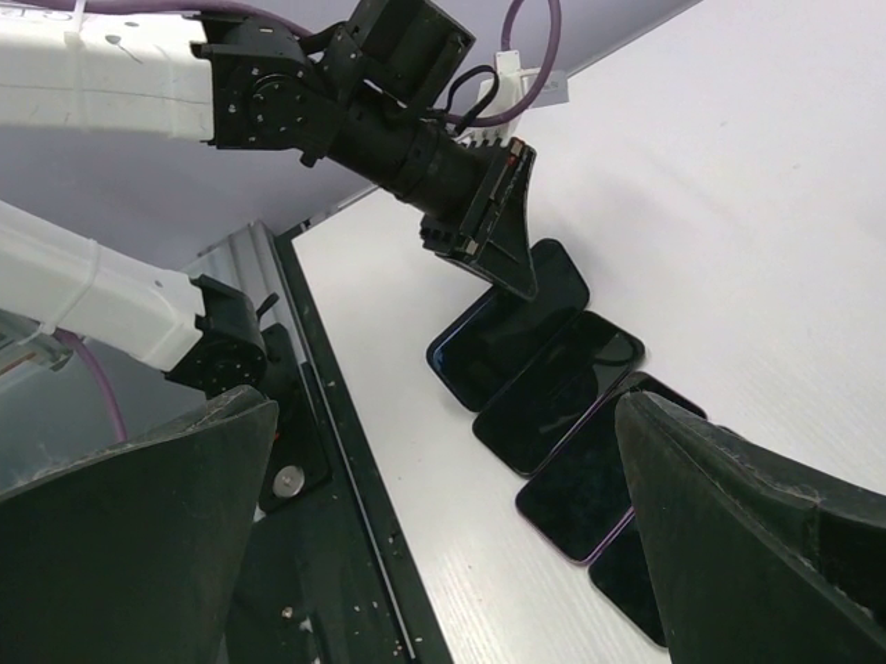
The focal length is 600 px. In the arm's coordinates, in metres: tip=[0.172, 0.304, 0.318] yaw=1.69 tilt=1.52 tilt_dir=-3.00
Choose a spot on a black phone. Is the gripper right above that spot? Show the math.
Black phone: pixel (573, 498)
Where the gripper would land: (605, 630)
Offset right in the image: about -0.009 m
Offset up in the image: about 0.087 m
Image right, in the arm's axes = (cos(yaw), sin(yaw)) = (cos(1.69), sin(1.69)) = (-0.119, 0.993)
Image up, in the arm's axes = (-sin(yaw), cos(yaw)) = (-0.993, -0.119)
Move = offset right * image right + offset up * image up = -0.009 * (-0.119, 0.993) + 0.087 * (-0.993, -0.119) = (-0.085, -0.019) m
Target = tip + move = (0.172, 0.304) + (-0.085, -0.019) = (0.087, 0.285) m
Distance to move = sqrt((-0.085)^2 + (-0.019)^2) = 0.087 m
Lined up (within 0.02 m)? 0.087 >= 0.02, so no
